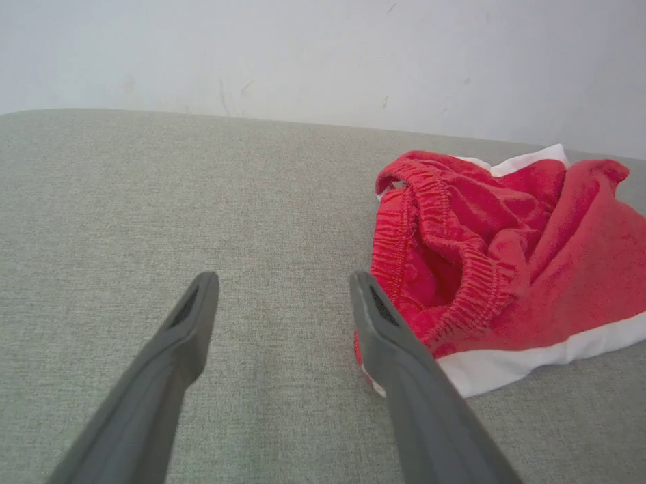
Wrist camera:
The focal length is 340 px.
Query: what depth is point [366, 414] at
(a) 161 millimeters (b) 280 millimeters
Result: (a) 161 millimeters
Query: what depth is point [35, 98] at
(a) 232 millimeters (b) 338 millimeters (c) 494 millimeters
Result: (c) 494 millimeters
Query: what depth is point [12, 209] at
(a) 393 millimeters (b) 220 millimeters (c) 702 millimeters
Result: (b) 220 millimeters
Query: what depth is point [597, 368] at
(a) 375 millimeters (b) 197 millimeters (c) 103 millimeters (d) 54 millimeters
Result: (b) 197 millimeters
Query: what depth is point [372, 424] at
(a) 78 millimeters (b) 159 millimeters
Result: (b) 159 millimeters
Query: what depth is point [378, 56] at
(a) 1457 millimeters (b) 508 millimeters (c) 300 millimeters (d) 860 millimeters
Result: (b) 508 millimeters
